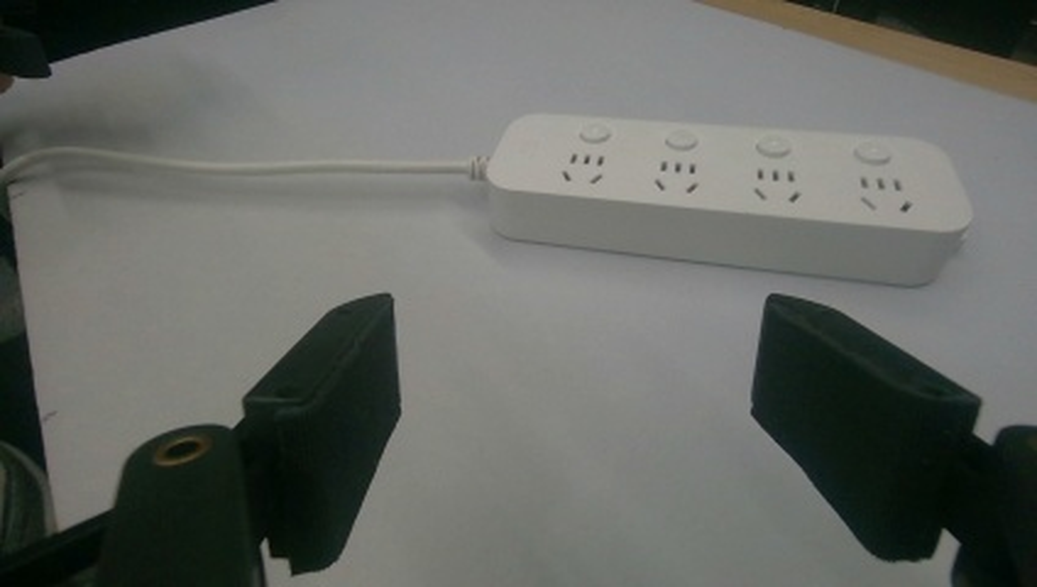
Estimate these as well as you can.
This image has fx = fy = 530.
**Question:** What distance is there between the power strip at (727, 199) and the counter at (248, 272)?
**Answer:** 0.224 m

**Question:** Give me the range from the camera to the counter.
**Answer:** 0.259 m

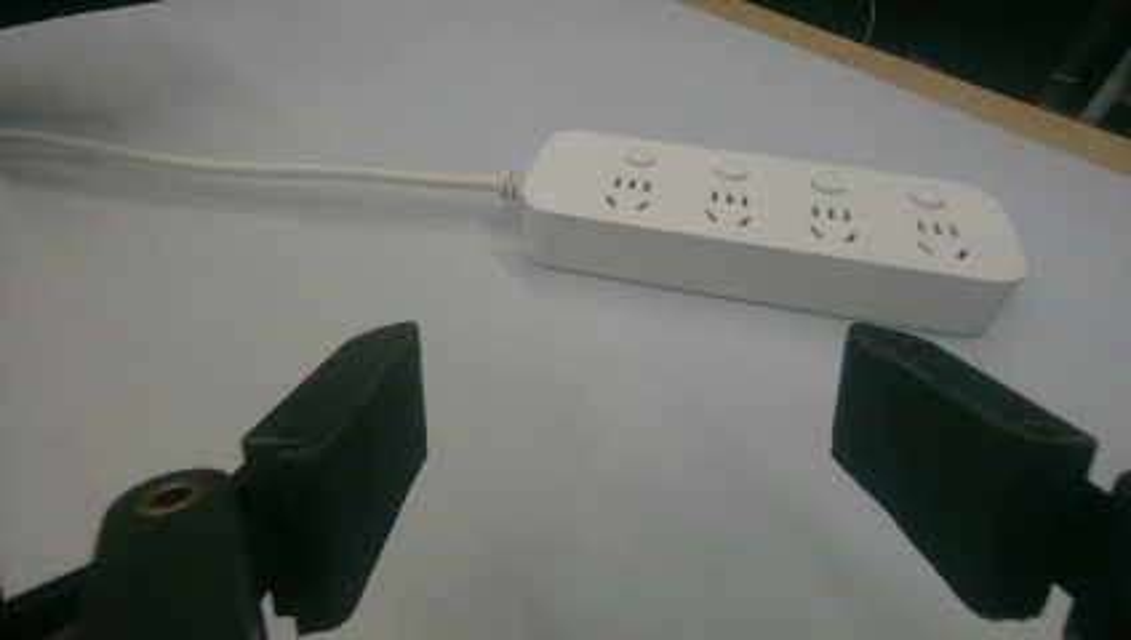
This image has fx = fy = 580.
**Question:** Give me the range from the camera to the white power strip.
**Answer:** 0.231 m

